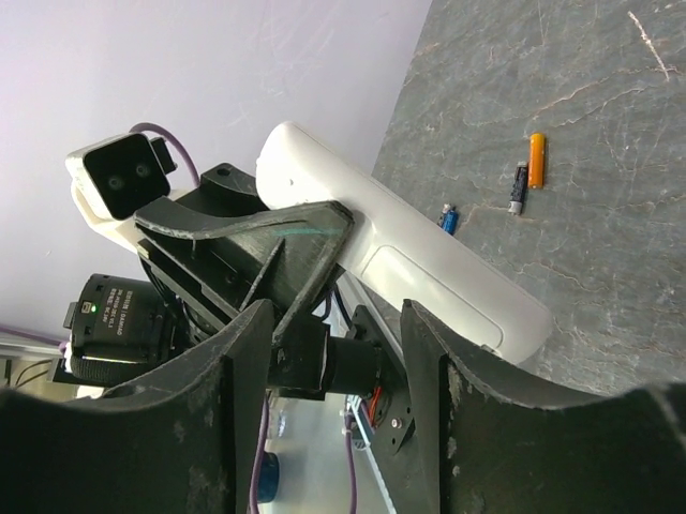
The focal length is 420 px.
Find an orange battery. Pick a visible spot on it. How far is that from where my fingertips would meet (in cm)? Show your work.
Where the fingertips would meet: at (334, 309), depth ≈ 14.9 cm
Orange battery: at (537, 157), depth ≈ 31.8 cm
Ahead = object depth - fingertip depth = 31.8 - 14.9 = 16.9 cm
Right of the fingertips ≈ 15.2 cm
Down from the fingertips ≈ -9.4 cm
Total distance = √(ahead² + right² + down²) = √(16.9² + 15.2² + (-9.4)²) = 24.6 cm
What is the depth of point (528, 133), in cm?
34.2
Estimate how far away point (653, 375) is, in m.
0.220
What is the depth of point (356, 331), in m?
0.536
